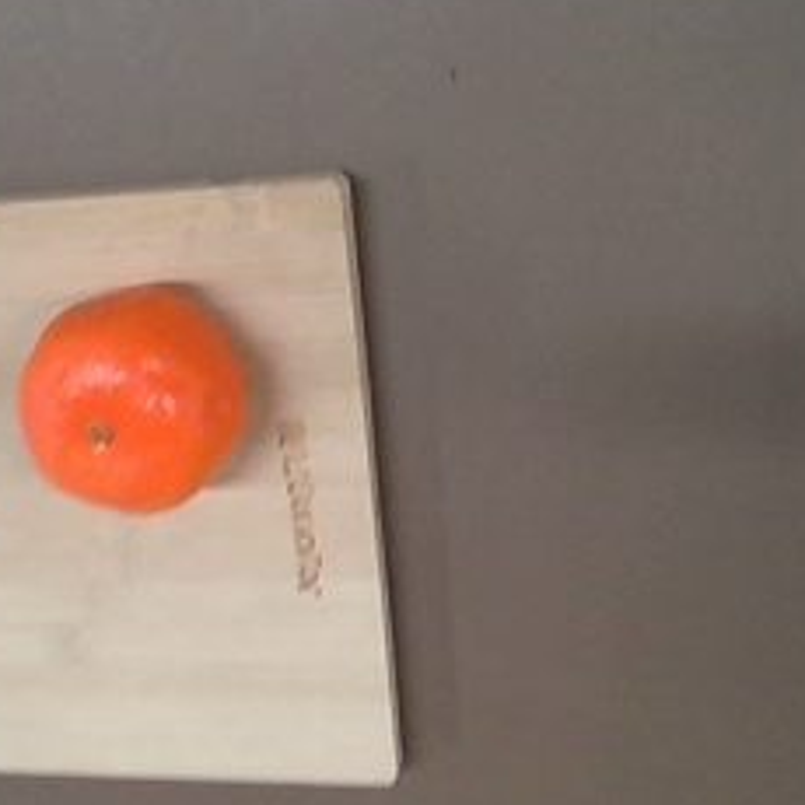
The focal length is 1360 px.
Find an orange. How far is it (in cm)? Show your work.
Position in the image: (134, 386)
Edge pixels: (25, 439), (240, 367)
Size in pixels = sqrt((240 - 25)**2 + (439 - 367)**2) = 227 px
True size ~ 7.5 cm
Depth = focal length * true size / size in pixels = 1360 * 7.5 / 227 = 44.9 cm
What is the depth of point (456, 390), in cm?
48.2
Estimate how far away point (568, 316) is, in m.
0.46
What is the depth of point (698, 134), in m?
0.43
